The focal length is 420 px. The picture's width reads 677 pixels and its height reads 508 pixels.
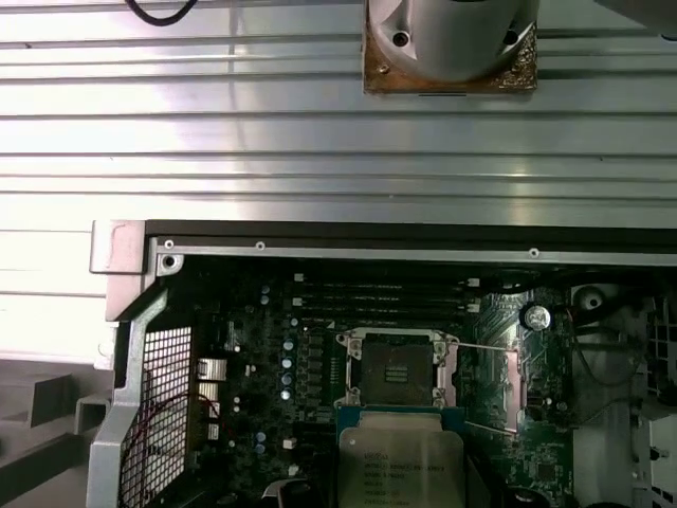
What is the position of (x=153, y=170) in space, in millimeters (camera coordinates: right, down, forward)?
(-175, -85, 396)

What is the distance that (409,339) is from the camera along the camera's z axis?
0.35 m

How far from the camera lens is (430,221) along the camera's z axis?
0.38 meters

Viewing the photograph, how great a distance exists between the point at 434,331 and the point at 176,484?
0.752ft

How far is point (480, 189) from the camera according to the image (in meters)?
0.38

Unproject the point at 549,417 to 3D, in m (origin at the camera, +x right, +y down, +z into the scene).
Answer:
(0.173, 0.129, 0.340)

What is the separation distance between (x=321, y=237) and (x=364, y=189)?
0.19 m

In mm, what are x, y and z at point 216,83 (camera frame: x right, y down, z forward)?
(-118, -172, 405)

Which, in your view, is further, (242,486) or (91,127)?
(91,127)

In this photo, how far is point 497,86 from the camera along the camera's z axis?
0.38 metres

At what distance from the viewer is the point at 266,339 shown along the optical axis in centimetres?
35.9

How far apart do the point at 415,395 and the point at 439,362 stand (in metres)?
0.03

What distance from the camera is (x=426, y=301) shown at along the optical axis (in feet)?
1.15

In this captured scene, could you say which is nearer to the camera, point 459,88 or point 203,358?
point 203,358

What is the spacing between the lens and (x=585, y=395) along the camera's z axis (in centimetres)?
34.2

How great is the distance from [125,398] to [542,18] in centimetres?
46.0

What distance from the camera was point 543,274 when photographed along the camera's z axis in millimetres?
345

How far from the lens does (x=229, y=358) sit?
35.9 centimetres

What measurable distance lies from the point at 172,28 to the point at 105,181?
16.7 cm

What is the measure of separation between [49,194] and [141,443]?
28.7 centimetres
